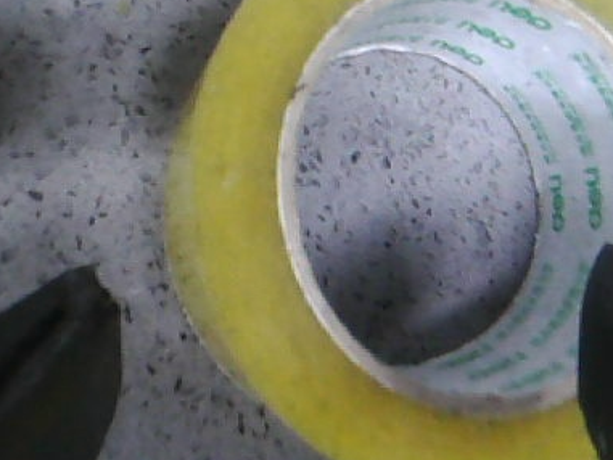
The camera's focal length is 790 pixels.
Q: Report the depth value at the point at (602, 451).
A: 10.5 cm.
